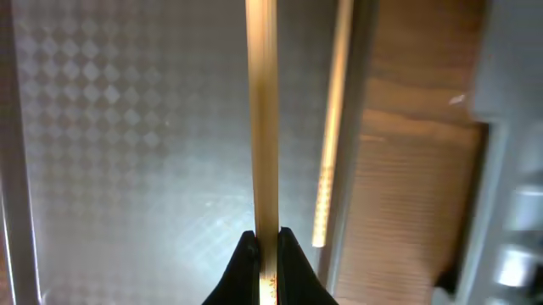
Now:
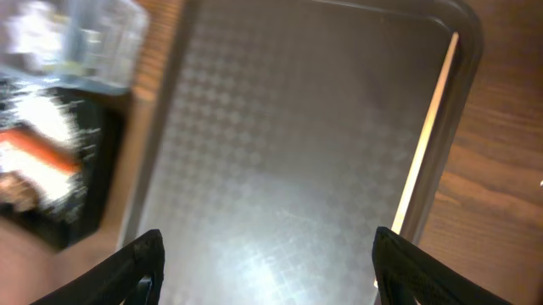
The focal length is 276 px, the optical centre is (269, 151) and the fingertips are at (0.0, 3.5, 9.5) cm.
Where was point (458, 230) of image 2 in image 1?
[387, 168]
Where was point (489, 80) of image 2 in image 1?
out of view
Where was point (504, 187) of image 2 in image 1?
[423, 113]
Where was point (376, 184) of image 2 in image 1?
[294, 140]
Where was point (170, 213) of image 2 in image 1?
[68, 228]
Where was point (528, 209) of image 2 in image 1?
[448, 131]
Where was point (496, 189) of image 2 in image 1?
[416, 117]
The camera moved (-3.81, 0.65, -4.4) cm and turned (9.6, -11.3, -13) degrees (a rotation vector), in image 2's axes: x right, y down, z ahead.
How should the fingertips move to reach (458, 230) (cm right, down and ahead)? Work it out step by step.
In image 1: (387, 168)
Lens distortion: small
Corrected for the turn = (387, 168) rotated by (-9.6, 11.3, 13) degrees = (450, 257)
Shift in y = 257 − 230 = 27 px
Pixels from centre = 257 − 151 = 106 px
Depth = (focal length × move down − pixels from centre × move ahead) ÷ shift = (276 × 0.65 − 106 × (-4.4)) ÷ 27 = (179.4 − (-466.4)) ÷ 27 = 645.8 ÷ 27 = 23.9 cm
Right of the camera ≈ 16.6 cm
Down from the camera ≈ 7.0 cm
From the fingertips = (right, down, depth) − fingertips = (16.6, 7.0, 23.9) − (0.0, 3.5, 9.5) = (16.6, 3.5, 14.4) cm
Would the fingertips close on that exact spot? no
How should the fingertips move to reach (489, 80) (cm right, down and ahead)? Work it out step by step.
In image 1: out of view, so can't triangulate
Depth ≈ 24.0 cm
Right of the camera ≈ 19.4 cm
Down from the camera ≈ -6.3 cm
From the fingertips = (right, down, depth) − fingertips = (19.4, -6.3, 24.0) − (0.0, 3.5, 9.5) = (19.4, -9.8, 14.5) cm
Would the fingertips close on that exact spot? no
